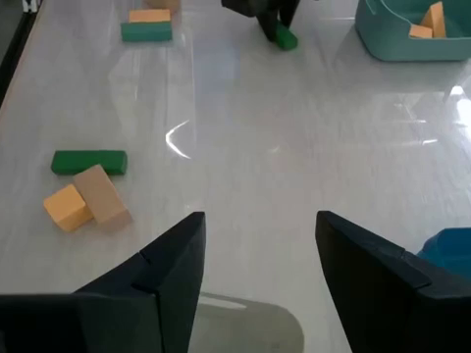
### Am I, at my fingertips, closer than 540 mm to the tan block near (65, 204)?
Yes.

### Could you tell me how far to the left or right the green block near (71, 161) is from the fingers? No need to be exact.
Left 187 mm.

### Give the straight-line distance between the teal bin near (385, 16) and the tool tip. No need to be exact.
432 mm.

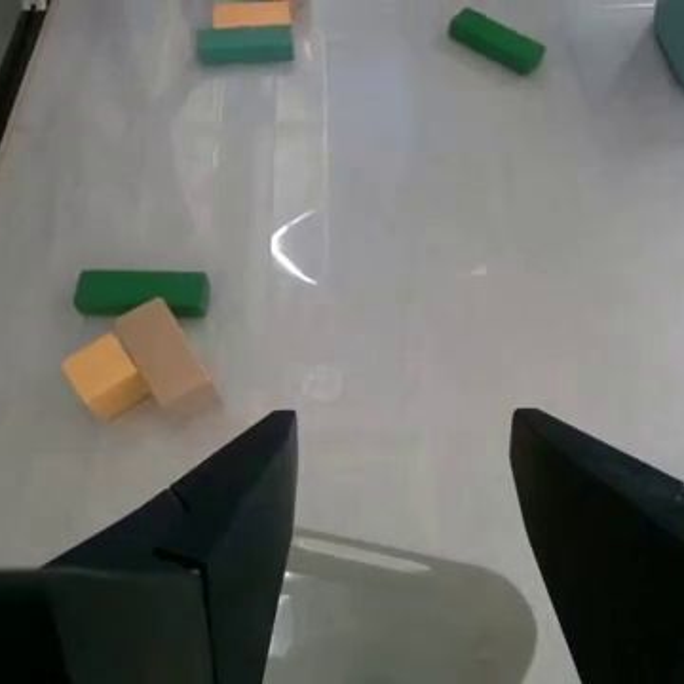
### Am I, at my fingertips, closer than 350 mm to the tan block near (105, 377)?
Yes.

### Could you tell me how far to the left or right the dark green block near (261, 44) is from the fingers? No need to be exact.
Left 86 mm.

